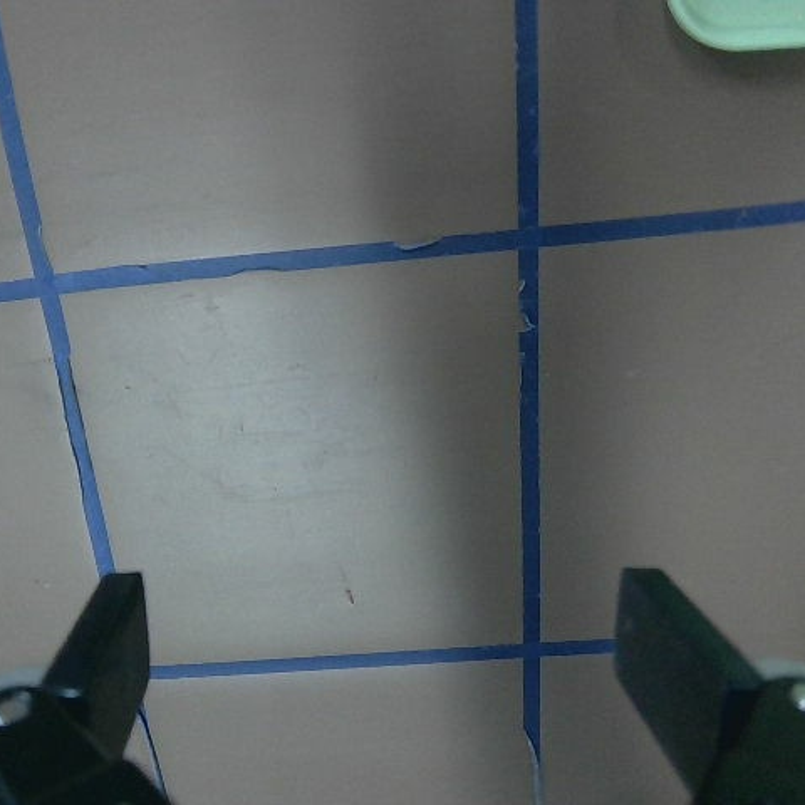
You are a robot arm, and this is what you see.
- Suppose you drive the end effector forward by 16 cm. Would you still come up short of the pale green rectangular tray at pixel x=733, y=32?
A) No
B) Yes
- B
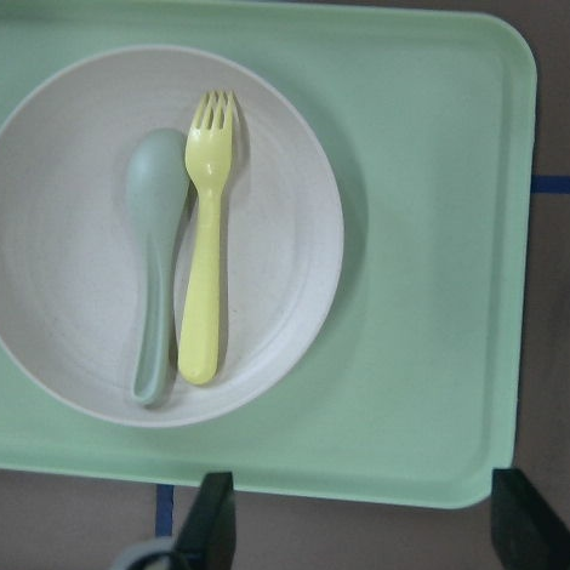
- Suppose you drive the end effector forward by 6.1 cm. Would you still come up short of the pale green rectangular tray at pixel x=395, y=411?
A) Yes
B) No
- A
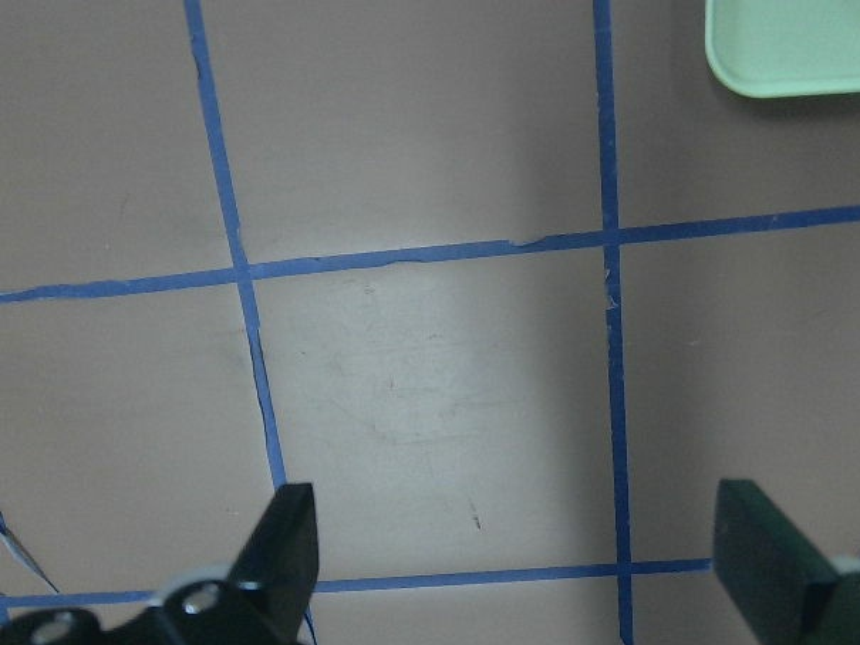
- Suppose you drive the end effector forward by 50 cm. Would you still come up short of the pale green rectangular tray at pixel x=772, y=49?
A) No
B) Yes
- A
